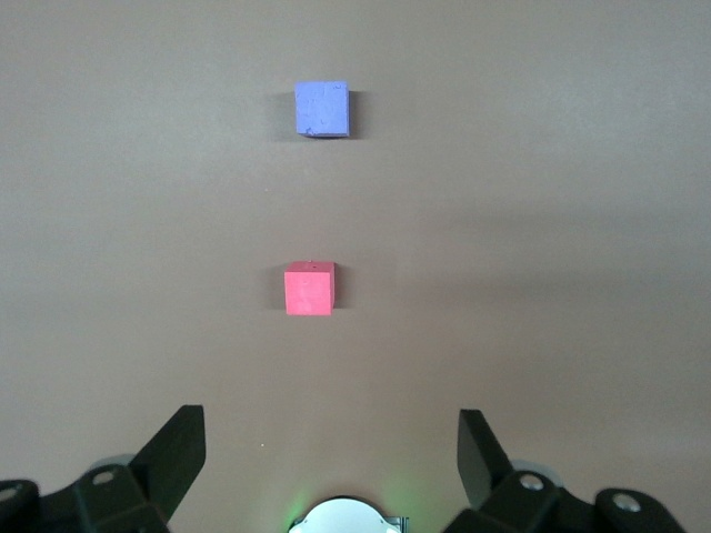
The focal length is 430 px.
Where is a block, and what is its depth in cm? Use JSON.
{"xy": [322, 100], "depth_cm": 51.0}
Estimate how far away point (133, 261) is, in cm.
62.2
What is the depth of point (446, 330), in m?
0.634
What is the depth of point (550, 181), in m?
0.581
